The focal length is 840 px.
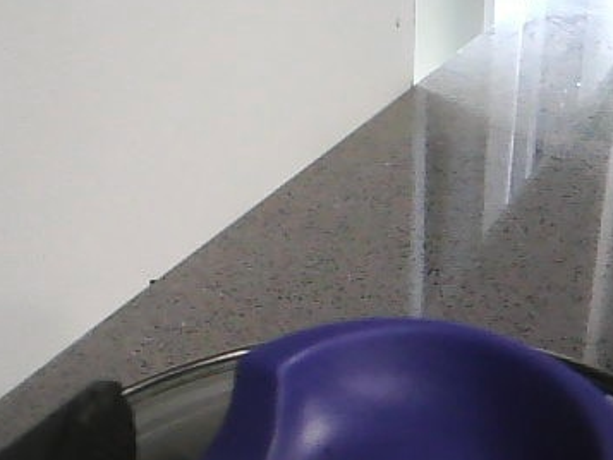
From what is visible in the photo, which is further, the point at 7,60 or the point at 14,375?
the point at 14,375

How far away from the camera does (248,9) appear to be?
494mm

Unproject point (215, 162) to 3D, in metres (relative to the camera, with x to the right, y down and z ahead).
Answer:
(-0.053, -0.040, 0.503)

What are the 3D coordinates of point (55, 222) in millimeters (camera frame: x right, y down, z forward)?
(-114, -4, 407)

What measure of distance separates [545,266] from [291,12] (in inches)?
8.79

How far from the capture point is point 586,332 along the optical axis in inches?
16.61

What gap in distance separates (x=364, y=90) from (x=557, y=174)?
0.544 ft

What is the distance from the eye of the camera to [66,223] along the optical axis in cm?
41.2

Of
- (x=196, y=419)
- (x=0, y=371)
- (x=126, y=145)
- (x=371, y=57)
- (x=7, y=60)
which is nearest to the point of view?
(x=196, y=419)

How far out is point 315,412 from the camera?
11.4 cm

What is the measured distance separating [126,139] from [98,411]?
34.5cm

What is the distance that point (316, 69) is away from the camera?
1.899ft

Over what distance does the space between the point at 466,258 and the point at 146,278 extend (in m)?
0.18

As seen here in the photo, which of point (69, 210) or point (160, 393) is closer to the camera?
point (160, 393)

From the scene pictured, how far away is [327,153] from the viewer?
24.03 inches

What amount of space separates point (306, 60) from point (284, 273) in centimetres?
16.3

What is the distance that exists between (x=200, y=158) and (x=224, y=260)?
5.9 centimetres

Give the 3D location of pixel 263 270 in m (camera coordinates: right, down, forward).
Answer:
(-0.024, 0.023, 0.481)

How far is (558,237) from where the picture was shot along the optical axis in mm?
503

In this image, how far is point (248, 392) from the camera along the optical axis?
0.12m

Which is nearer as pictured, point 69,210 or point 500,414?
point 500,414

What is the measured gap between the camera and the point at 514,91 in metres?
0.71

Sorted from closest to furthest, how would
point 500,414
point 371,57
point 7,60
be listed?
point 500,414, point 7,60, point 371,57
